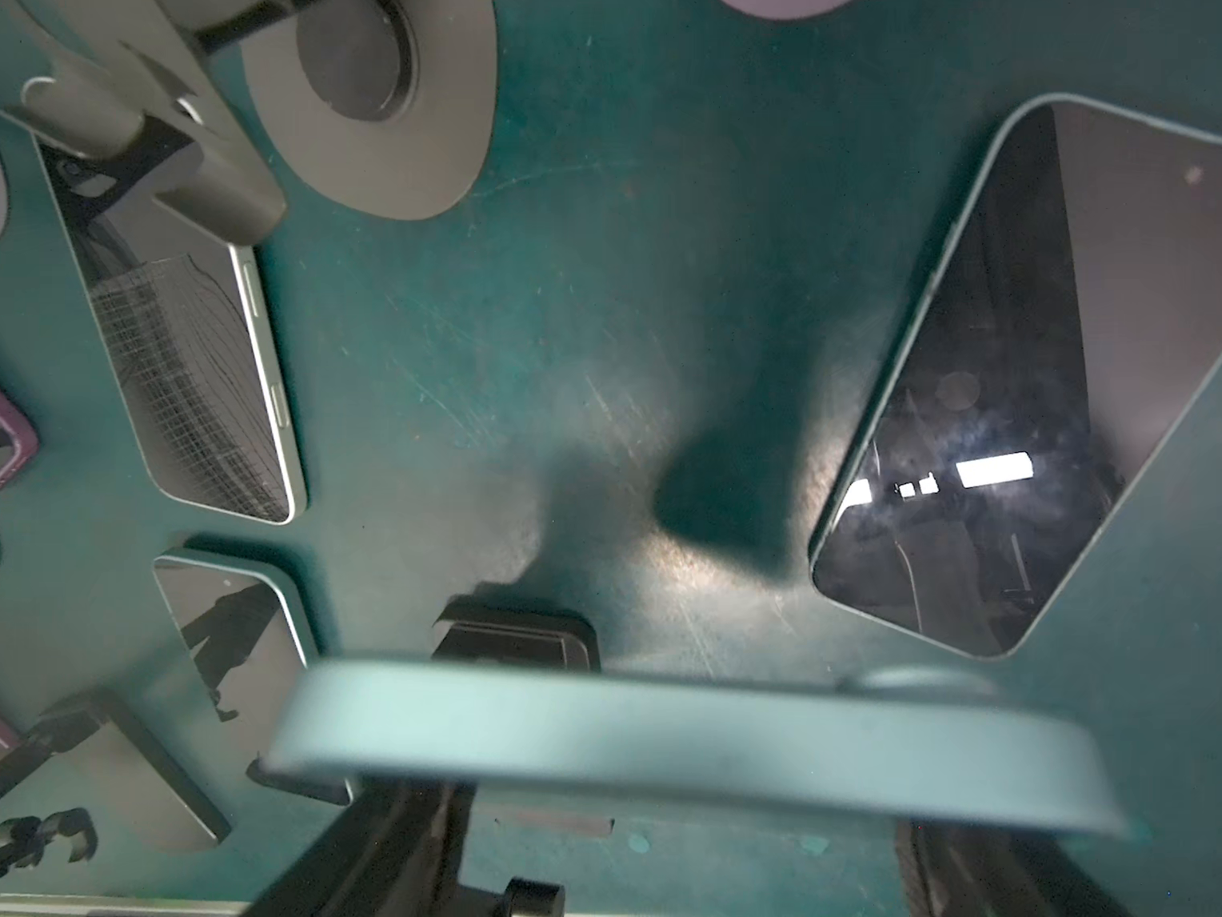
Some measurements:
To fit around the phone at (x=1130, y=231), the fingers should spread 78 mm.
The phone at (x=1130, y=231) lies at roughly 134 mm from the camera.
